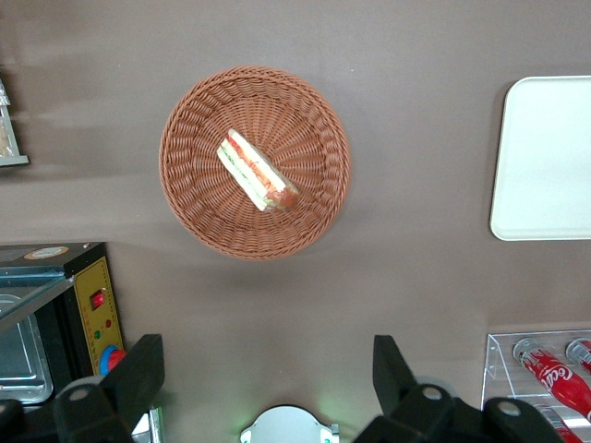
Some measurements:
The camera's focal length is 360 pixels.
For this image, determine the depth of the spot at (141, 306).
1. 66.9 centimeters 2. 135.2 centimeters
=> 1
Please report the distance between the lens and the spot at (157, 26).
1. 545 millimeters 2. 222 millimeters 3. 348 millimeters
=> 1
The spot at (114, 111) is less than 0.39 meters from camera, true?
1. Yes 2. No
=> 2
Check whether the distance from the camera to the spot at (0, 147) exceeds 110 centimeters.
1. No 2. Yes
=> 1
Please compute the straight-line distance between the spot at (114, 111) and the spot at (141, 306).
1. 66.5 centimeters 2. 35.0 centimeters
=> 2
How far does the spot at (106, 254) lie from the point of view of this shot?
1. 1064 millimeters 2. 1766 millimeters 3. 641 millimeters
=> 3
